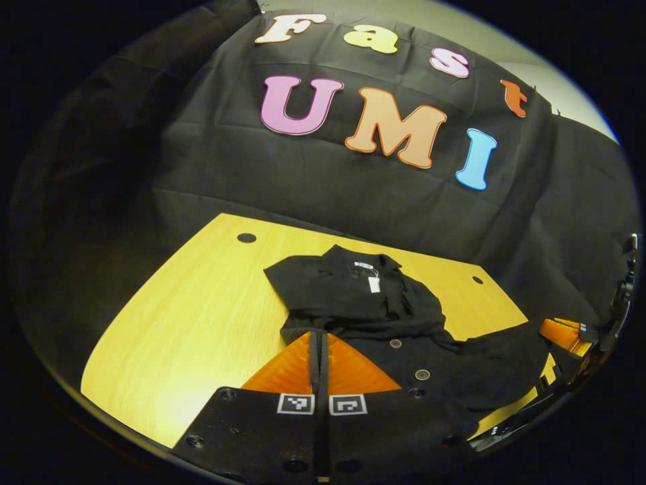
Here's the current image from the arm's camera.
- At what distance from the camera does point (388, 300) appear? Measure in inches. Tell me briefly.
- Point (388, 300) is at a depth of 13.7 in.
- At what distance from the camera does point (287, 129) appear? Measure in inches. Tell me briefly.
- Point (287, 129) is at a depth of 26.0 in.
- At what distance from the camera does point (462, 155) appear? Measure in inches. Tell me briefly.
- Point (462, 155) is at a depth of 25.4 in.
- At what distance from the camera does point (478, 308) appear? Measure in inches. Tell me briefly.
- Point (478, 308) is at a depth of 19.1 in.
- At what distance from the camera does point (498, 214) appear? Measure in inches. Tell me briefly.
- Point (498, 214) is at a depth of 26.9 in.
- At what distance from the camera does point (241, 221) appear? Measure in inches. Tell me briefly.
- Point (241, 221) is at a depth of 24.9 in.
